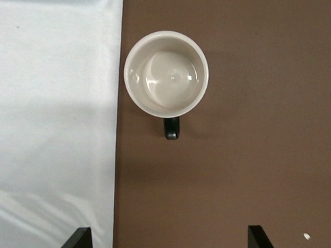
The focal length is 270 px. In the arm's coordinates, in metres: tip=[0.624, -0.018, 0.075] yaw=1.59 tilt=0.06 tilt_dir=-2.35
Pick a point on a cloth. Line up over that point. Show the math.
Cloth: pixel (37, 105)
Spot straight below the gripper: (185, 163)
Offset right in the image ≈ -0.205 m
Offset up in the image ≈ 0.087 m
Image right, in the arm's axes = (cos(yaw), sin(yaw)) = (cos(1.59), sin(1.59)) = (-0.019, 1.000)
Image up, in the arm's axes = (-sin(yaw), cos(yaw)) = (-1.000, -0.019)
Move = offset right × image right + offset up × image up = -0.205 × (-0.019, 1.000) + 0.087 × (-1.000, -0.019) = (-0.083, -0.207) m
Target = tip + move = (0.624, -0.018) + (-0.083, -0.207) = (0.541, -0.225) m
Distance to move = √((-0.083)² + (-0.207)²) = 0.223 m
Lined up already (within 0.02 m)? 0.223 ≥ 0.02, so no
